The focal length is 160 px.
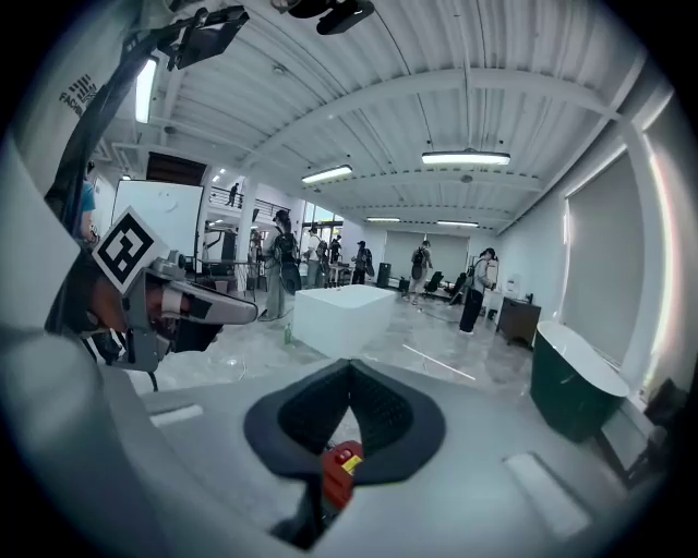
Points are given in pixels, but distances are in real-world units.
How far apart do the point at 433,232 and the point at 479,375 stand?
4.32 metres

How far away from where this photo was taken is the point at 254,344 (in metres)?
1.55

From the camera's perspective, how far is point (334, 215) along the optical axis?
4.72 metres

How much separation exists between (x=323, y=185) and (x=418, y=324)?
13.222 feet

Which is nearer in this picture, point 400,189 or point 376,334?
point 376,334

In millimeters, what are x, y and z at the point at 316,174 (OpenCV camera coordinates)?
(-675, -2031, 2834)

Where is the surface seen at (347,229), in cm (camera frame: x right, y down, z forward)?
(-12.3, -144.6, 460.8)

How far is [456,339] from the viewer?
236.5 cm

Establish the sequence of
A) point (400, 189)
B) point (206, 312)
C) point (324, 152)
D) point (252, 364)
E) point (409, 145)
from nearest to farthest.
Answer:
point (206, 312), point (252, 364), point (409, 145), point (324, 152), point (400, 189)

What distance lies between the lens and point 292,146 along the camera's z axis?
240.9 cm

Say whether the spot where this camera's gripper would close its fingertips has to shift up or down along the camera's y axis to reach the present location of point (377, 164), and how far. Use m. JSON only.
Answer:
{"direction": "up", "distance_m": 2.311}

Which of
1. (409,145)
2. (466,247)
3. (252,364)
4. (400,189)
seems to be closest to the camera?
(252,364)

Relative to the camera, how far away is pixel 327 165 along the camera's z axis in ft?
9.85

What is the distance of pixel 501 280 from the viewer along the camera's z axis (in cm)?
372.6

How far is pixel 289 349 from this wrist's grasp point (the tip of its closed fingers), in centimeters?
178.6

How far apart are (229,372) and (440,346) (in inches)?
98.48

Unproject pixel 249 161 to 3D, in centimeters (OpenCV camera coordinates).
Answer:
(-205.3, -236.4, 255.9)

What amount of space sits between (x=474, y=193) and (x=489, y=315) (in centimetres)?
328.9

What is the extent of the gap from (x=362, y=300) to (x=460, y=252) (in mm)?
4252

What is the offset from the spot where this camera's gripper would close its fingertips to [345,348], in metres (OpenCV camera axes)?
(-0.057, 0.632, 1.455)

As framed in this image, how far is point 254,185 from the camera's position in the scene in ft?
10.37

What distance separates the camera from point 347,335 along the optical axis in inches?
60.83

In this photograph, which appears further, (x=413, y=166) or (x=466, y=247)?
(x=466, y=247)

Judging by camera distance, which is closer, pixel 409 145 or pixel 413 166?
pixel 409 145

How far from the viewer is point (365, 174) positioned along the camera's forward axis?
3279mm

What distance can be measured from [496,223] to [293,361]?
6027 mm

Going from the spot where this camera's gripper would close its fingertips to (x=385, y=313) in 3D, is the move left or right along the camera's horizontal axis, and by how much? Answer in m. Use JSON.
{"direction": "right", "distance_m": 0.510}
